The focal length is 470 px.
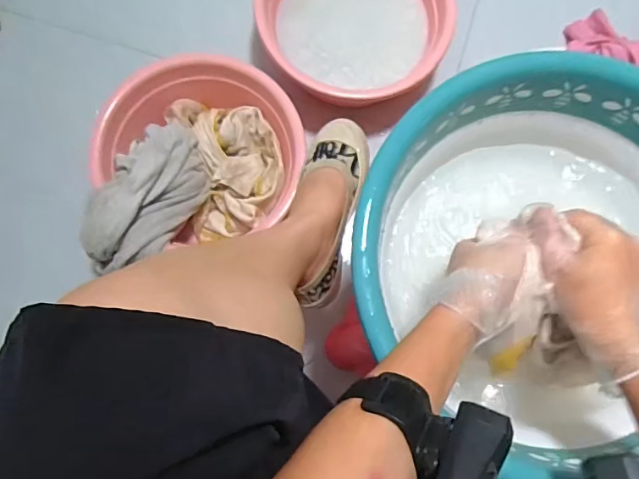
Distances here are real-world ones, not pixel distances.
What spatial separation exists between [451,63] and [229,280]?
2.456 ft

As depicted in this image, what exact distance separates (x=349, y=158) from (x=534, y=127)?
21.0cm

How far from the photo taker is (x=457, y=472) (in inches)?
10.16

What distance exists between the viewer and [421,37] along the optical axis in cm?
81.8

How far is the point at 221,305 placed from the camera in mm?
246

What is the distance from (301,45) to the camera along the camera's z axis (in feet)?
2.640

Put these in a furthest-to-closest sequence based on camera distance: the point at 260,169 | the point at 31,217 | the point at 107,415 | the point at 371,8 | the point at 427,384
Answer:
1. the point at 31,217
2. the point at 371,8
3. the point at 260,169
4. the point at 427,384
5. the point at 107,415

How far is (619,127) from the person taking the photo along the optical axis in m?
0.480

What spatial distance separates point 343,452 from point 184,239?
1.865 feet

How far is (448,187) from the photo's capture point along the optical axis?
51.2 centimetres

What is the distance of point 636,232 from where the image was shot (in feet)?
1.693

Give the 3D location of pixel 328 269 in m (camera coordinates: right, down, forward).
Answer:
(0.010, 0.037, 0.565)

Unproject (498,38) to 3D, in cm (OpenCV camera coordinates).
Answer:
(32.0, -35.8, 89.6)

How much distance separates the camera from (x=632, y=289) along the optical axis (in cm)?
36.5

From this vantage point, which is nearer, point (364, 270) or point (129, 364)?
point (129, 364)

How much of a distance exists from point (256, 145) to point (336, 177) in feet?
0.779

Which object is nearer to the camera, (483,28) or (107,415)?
(107,415)

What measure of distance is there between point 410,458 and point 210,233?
1.856 feet

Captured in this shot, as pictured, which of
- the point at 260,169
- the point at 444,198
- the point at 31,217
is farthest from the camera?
the point at 31,217

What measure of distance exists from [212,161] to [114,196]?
162 millimetres

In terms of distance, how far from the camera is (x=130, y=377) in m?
0.183

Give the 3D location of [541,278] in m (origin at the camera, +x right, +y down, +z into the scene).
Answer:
(0.182, 0.034, 0.396)

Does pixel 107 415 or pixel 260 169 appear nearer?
pixel 107 415
